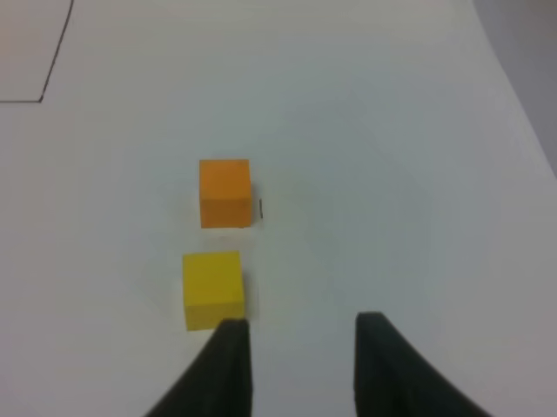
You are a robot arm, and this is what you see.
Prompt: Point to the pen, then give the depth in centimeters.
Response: not visible

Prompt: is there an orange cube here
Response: yep

